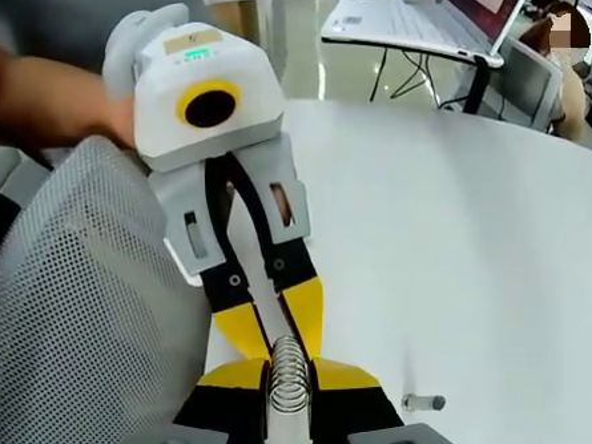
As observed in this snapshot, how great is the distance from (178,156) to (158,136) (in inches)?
0.74

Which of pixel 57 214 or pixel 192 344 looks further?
pixel 192 344

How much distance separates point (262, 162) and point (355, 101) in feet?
1.24

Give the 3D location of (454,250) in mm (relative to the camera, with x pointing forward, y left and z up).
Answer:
(279, -177, -29)

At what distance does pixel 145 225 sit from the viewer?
0.702ft

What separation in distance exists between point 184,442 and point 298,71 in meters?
2.48

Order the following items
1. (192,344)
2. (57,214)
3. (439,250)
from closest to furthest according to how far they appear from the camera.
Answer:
(57,214)
(192,344)
(439,250)

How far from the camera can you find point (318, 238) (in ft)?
0.96

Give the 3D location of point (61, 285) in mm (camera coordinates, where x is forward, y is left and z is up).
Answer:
(141, 161, -41)

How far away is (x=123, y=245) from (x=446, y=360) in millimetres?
298

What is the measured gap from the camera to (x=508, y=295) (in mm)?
241

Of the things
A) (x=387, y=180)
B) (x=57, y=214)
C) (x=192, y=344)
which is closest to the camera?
(x=57, y=214)

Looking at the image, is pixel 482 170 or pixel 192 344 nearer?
pixel 192 344

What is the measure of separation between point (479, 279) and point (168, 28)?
0.34m

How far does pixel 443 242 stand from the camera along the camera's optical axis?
0.28 m

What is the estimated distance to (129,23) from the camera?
9.5 cm

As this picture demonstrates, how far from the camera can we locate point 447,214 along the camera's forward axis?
0.31 m

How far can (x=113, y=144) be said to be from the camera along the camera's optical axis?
17.9 centimetres

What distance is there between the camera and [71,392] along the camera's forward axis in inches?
4.75

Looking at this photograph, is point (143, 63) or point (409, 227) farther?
point (409, 227)

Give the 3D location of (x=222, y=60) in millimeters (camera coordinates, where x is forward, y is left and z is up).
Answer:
(95, 28, 64)

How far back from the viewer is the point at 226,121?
12.0 centimetres

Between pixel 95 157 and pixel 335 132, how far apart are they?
32.4cm
